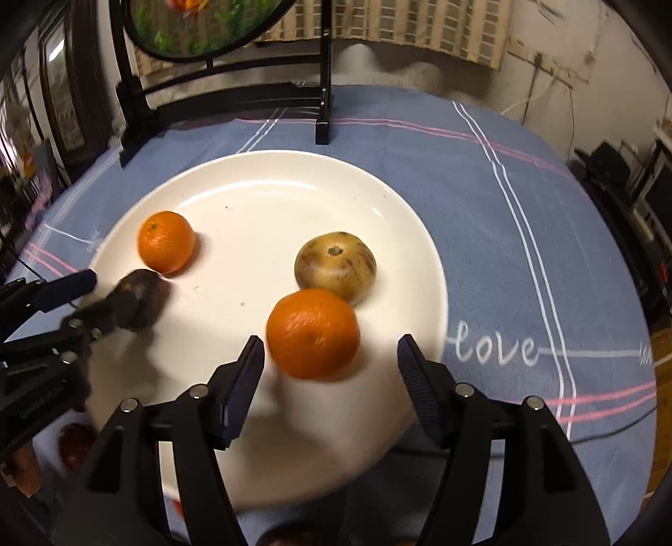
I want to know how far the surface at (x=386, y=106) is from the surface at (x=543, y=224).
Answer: About 11.4 in.
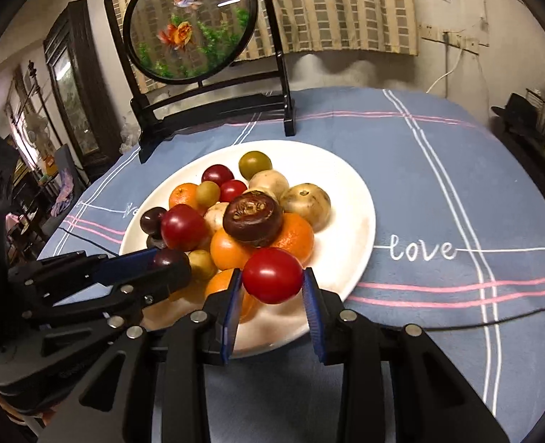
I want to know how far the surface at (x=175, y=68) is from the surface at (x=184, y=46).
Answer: About 2.2 in.
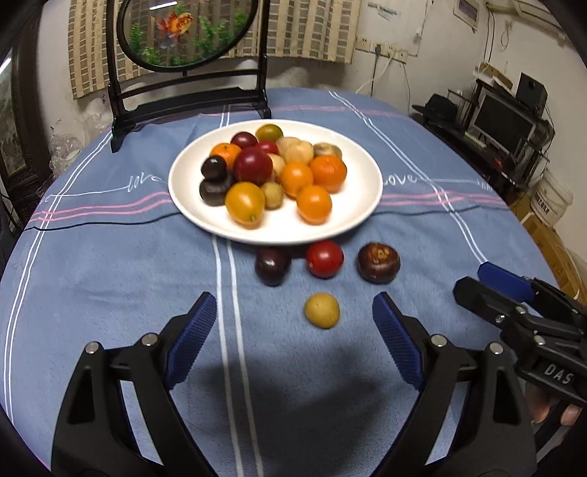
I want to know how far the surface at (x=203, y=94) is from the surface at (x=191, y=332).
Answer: About 19.6 in.
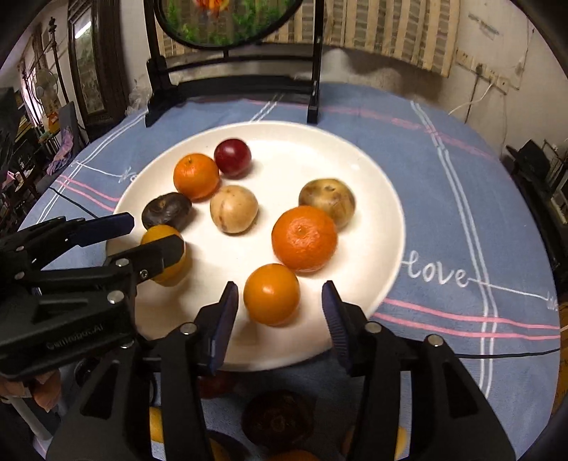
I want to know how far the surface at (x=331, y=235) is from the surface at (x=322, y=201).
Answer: About 1.3 in.
